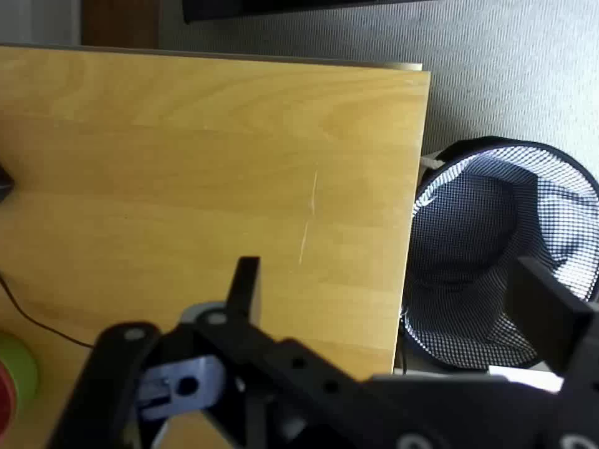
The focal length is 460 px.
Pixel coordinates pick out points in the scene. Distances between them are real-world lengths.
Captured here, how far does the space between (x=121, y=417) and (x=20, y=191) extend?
1.195 feet

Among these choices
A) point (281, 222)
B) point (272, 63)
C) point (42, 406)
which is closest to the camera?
point (272, 63)

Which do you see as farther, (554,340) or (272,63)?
(272,63)

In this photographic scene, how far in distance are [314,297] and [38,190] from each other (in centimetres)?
24.4

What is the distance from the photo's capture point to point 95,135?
0.361 meters

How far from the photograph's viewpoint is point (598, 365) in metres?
0.091

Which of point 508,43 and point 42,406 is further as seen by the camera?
point 508,43

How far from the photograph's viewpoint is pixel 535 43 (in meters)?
0.966

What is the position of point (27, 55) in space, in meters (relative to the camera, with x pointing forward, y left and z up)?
(0.355, 0.212, 0.132)

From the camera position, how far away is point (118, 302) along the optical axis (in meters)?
0.388

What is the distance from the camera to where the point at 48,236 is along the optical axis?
38.5 centimetres

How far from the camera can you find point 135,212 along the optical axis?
370 mm

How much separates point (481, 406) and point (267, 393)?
41 mm

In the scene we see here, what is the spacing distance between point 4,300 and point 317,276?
0.280 m

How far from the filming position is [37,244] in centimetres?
38.8

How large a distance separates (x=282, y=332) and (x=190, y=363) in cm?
26.5

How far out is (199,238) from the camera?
0.366 metres

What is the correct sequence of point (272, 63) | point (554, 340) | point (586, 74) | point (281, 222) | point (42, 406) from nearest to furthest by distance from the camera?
point (554, 340) < point (272, 63) < point (281, 222) < point (42, 406) < point (586, 74)

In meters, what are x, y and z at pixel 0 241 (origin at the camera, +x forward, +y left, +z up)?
(0.393, 0.257, -0.014)

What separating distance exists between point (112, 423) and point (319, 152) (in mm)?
277

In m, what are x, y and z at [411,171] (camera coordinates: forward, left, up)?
(0.333, -0.081, 0.038)

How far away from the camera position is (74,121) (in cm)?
36.2
